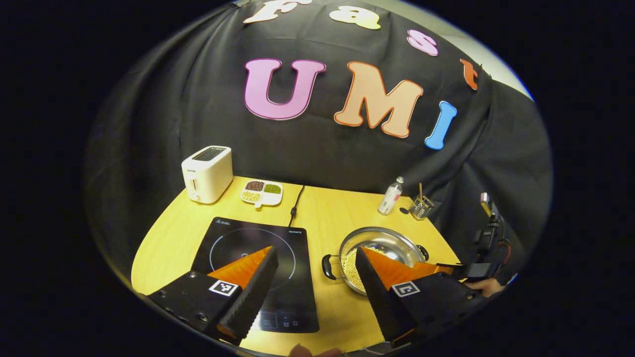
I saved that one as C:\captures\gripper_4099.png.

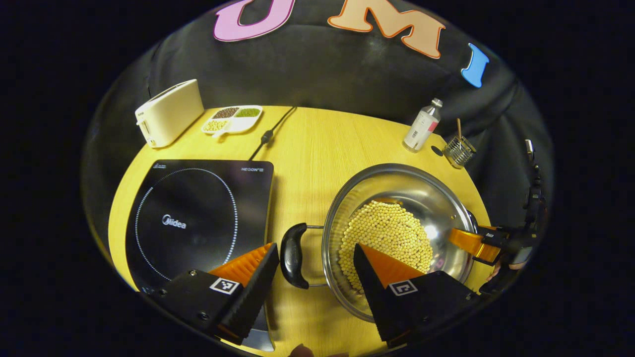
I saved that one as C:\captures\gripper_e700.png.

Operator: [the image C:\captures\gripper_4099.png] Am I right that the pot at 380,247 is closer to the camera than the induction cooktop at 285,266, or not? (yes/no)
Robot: no
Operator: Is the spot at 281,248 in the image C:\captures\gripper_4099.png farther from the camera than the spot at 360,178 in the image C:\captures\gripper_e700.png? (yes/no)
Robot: yes
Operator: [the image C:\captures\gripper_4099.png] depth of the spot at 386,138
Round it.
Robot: ~59 cm
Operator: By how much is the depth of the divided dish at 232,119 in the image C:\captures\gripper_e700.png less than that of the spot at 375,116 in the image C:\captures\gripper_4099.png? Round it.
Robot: 18 cm
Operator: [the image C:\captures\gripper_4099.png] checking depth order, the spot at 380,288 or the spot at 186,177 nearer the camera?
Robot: the spot at 380,288
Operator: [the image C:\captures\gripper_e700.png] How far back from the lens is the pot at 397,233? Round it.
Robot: ~23 cm
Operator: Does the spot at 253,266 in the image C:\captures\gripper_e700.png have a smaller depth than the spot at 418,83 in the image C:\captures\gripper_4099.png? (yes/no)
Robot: yes
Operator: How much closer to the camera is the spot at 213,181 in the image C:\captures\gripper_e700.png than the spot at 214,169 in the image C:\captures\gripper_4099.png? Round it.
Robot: 24 cm
